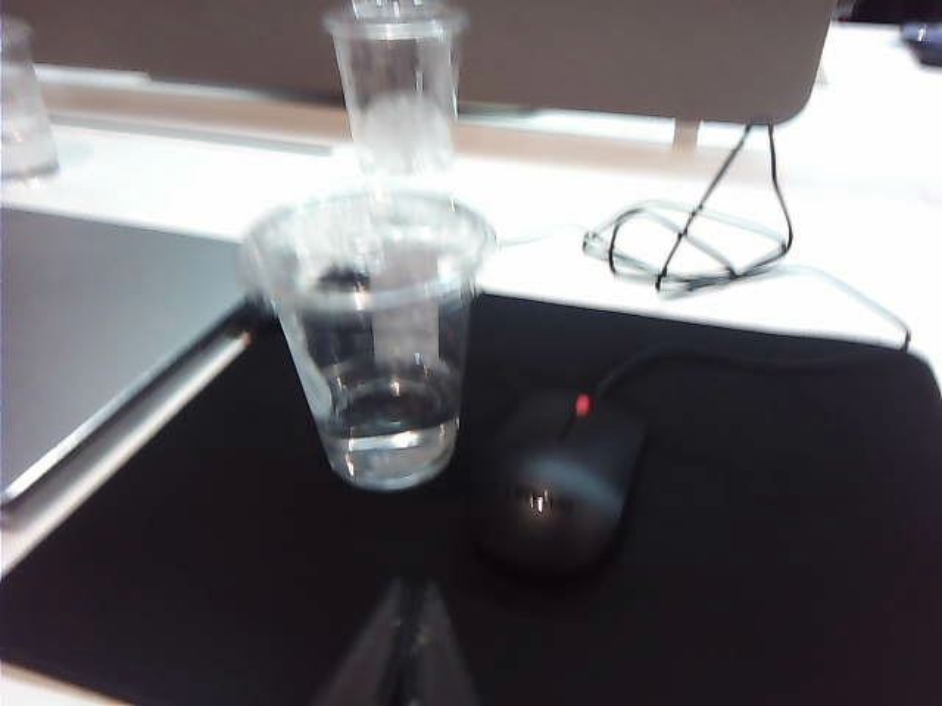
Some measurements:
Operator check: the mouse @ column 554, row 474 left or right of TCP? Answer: I'd say right.
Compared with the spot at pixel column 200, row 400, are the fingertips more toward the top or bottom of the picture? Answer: The fingertips are closer to the bottom edge than the spot at pixel column 200, row 400.
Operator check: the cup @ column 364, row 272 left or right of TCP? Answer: I'd say left.
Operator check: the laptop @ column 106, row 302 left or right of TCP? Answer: I'd say left.
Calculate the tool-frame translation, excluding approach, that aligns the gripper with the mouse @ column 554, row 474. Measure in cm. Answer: Move 3.4 centimetres right and 9.0 centimetres down.
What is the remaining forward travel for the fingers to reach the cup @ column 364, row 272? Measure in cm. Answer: Around 16.1 centimetres to go.
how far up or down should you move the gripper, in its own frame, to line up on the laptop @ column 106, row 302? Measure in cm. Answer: It's 9.4 centimetres down in the gripper's frame.
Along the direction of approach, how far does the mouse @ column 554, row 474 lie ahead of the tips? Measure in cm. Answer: Roughly 12.9 centimetres.
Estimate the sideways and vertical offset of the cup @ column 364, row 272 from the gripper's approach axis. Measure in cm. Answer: Move the gripper 3.7 centimetres left and 2.2 centimetres down.
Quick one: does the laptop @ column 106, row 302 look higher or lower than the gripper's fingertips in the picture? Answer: In the picture, the laptop @ column 106, row 302 appears higher than the gripper's fingertips.
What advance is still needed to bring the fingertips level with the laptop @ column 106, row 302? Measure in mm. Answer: Still 274 millimetres.
